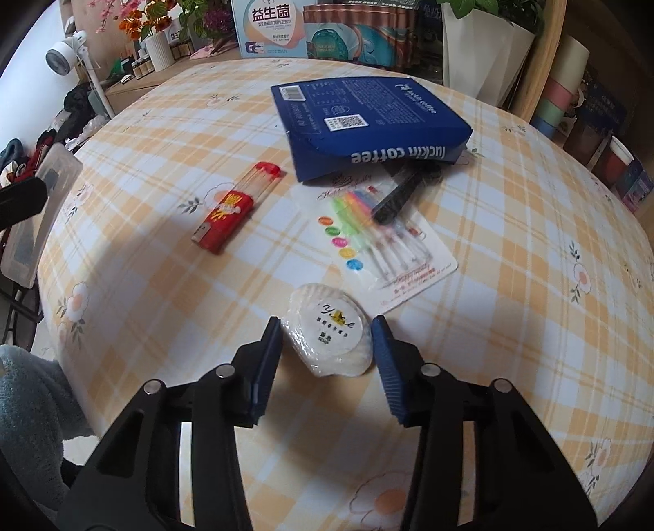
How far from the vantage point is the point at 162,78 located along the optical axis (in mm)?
593

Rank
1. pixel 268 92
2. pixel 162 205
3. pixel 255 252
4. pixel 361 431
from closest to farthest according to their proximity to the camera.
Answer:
pixel 361 431
pixel 255 252
pixel 162 205
pixel 268 92

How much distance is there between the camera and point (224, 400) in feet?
0.213

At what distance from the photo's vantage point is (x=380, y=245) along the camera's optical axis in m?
0.151

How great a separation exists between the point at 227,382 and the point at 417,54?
24.13 inches

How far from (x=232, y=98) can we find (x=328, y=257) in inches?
11.52

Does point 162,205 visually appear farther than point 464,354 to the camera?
Yes

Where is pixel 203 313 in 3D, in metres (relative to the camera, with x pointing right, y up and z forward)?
(-0.073, -0.031, 0.133)

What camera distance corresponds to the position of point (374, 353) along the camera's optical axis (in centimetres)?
11.3

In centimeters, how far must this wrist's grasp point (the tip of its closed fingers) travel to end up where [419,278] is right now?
6.1

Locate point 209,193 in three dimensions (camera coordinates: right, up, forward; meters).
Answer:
(-0.095, 0.055, 0.182)

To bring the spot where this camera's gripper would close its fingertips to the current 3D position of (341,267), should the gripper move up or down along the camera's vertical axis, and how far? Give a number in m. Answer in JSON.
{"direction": "up", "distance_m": 0.033}

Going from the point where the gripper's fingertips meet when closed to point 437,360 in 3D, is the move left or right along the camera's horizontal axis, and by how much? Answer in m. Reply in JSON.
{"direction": "right", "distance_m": 0.058}

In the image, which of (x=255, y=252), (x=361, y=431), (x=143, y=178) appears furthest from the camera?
(x=143, y=178)

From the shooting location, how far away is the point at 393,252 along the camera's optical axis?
0.491 ft

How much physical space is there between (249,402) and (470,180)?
0.732 ft

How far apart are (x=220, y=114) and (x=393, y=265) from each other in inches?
10.87

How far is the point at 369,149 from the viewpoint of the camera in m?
0.149

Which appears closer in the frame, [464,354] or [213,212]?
[464,354]

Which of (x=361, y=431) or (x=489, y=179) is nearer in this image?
(x=361, y=431)

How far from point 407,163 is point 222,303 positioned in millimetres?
162

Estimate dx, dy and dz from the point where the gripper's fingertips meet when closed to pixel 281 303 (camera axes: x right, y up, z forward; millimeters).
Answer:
(-26, 14, 8)

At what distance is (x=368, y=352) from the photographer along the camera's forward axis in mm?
114

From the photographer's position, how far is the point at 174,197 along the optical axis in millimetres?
182

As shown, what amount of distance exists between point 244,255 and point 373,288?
0.081 m

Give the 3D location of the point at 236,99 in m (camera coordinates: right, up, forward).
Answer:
(-0.125, 0.224, 0.277)

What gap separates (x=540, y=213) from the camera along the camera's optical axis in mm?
171
